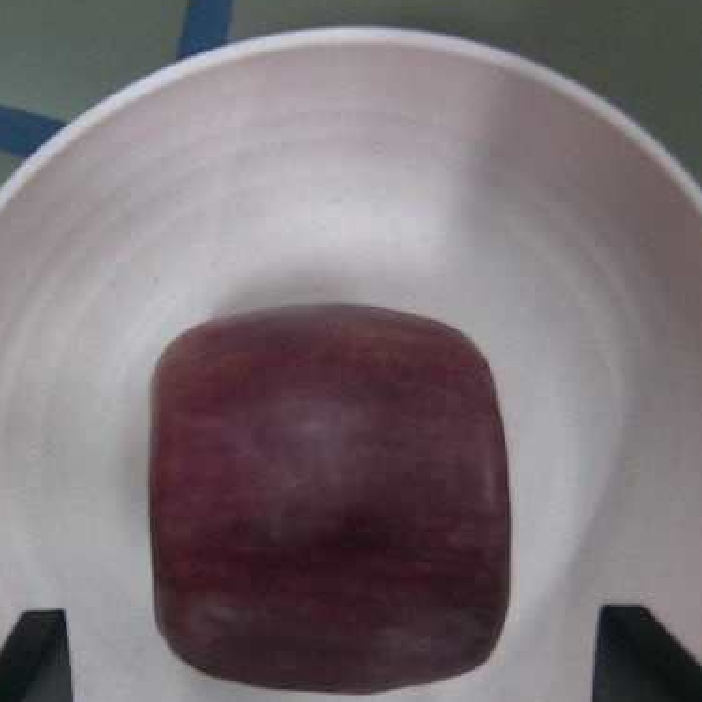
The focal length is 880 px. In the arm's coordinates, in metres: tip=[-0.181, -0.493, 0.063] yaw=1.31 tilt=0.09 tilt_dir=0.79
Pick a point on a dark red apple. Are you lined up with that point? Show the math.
Dark red apple: pixel (332, 465)
Going straight down, the gripper lands at: (329, 636)
Offset right in the picture: about -0.002 m
Offset up in the picture: about 0.037 m
Picture right, in the arm's axes = (cos(yaw), sin(yaw)) = (cos(1.31), sin(1.31)) = (0.258, 0.966)
Picture up, in the arm's axes = (-sin(yaw), cos(yaw)) = (-0.966, 0.258)
Move = offset right * picture right + offset up * picture up = -0.002 * (0.258, 0.966) + 0.037 * (-0.966, 0.258) = (-0.036, 0.008) m
New position = tip + move = (-0.181, -0.493) + (-0.036, 0.008) = (-0.217, -0.485) m
Length of the move = sqrt((-0.036)^2 + 0.008^2) = 0.037 m
Lined up (within 0.02 m)? 0.037 >= 0.02, so no
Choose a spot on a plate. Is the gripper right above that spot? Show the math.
Plate: pixel (431, 175)
Going straight down, the gripper lands at: (329, 636)
Offset right in the picture: about 0.029 m
Offset up in the picture: about 0.081 m
Picture right, in the arm's axes = (cos(yaw), sin(yaw)) = (cos(1.31), sin(1.31)) = (0.258, 0.966)
Picture up, in the arm's axes = (-sin(yaw), cos(yaw)) = (-0.966, 0.258)
Move = offset right * picture right + offset up * picture up = 0.029 * (0.258, 0.966) + 0.081 * (-0.966, 0.258) = (-0.071, 0.049) m
New position = tip + move = (-0.181, -0.493) + (-0.071, 0.049) = (-0.252, -0.444) m
Length of the move = sqrt((-0.071)^2 + 0.049^2) = 0.086 m
Lined up (within 0.02 m)? 0.086 >= 0.02, so no
